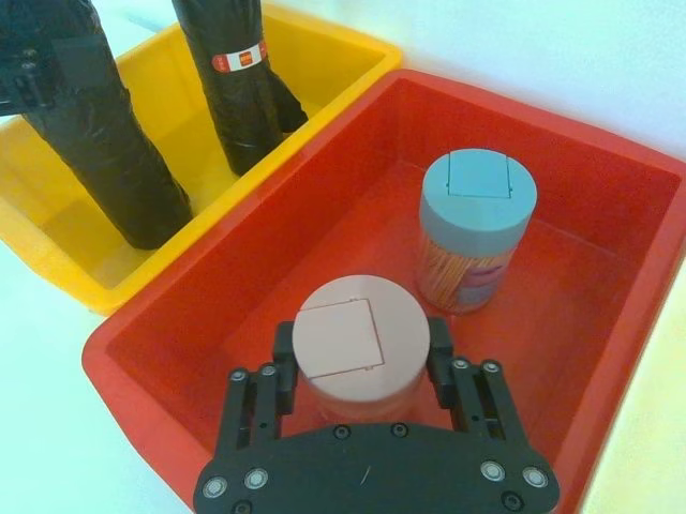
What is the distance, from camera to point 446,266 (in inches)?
7.91

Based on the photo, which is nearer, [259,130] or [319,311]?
[319,311]

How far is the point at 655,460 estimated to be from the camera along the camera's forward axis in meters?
0.193

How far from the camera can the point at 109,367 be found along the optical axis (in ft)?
0.538

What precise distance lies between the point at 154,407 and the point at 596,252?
0.811ft

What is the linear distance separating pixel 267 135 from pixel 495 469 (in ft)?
0.803

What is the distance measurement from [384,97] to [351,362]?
17.4 centimetres

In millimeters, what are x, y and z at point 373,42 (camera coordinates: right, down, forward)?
(19, -146, 284)

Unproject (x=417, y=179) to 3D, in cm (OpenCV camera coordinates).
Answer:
(5.1, -5.5, 29.6)

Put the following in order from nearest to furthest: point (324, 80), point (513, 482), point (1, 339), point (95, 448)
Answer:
point (513, 482) → point (95, 448) → point (1, 339) → point (324, 80)

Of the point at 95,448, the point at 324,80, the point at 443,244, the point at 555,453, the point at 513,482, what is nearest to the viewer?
the point at 513,482

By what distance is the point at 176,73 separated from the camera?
1.098ft

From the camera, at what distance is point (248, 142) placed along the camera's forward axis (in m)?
0.284

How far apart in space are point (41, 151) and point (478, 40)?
292mm

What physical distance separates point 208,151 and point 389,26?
16.6 centimetres

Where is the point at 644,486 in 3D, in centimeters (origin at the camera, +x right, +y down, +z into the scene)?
(13.5, 10.4, 18.8)

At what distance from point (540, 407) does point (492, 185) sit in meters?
0.113

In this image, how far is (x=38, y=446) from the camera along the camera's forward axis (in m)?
0.223

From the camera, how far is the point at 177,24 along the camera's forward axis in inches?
12.83

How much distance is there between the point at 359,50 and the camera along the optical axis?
0.940ft

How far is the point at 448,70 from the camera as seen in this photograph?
274 mm

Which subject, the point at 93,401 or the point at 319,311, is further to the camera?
the point at 93,401

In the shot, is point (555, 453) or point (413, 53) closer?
point (555, 453)
